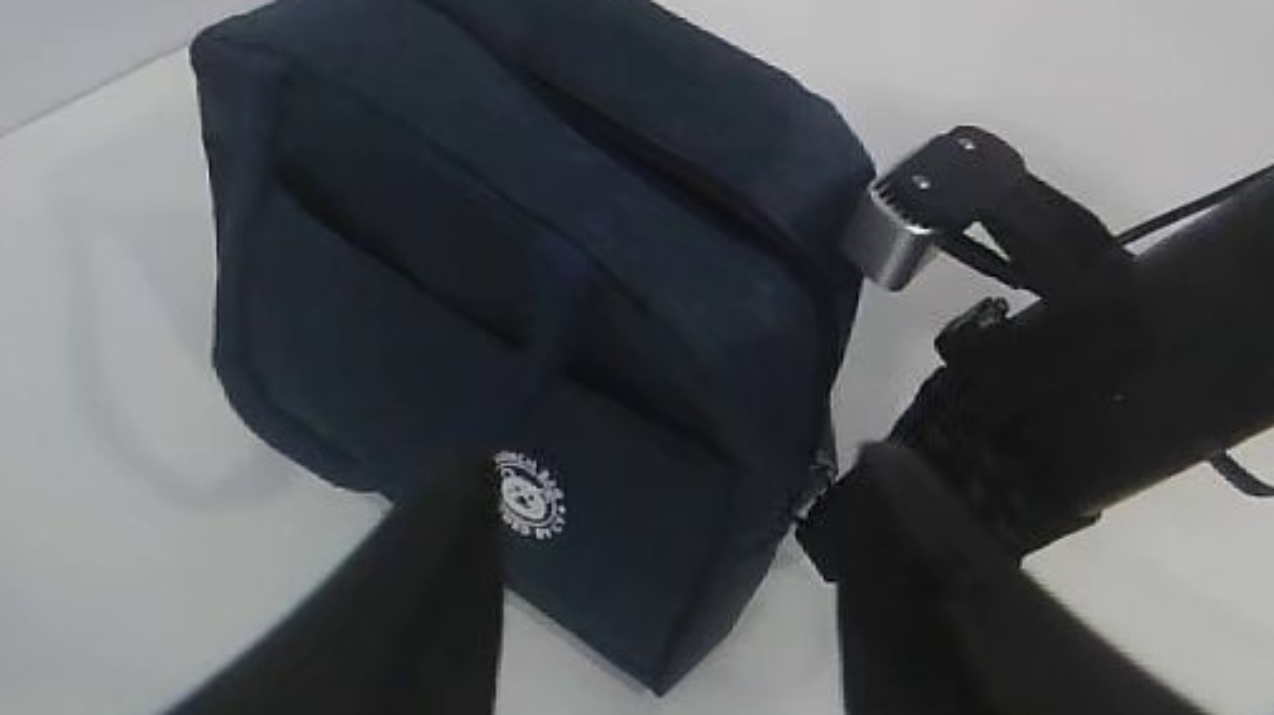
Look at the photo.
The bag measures 21.7 cm across.
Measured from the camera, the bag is 32.8 cm away.
